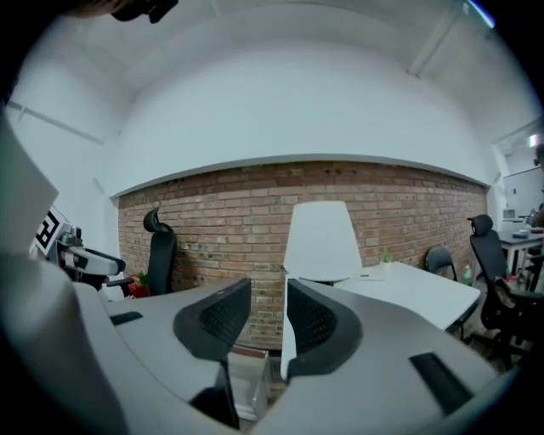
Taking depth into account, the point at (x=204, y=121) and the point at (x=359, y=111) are 110.8 centimeters apart.
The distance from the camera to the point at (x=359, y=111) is 63.3 centimeters.
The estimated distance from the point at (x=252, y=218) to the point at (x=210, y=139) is 61.0 centimeters.
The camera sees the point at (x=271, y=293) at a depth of 78.2 centimeters.
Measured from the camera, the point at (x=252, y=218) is 83.1 centimeters away.
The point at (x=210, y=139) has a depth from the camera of 74.9 centimeters.
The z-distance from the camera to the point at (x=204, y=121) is 76.8 centimeters.
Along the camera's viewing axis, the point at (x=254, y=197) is 83.8 centimeters out.
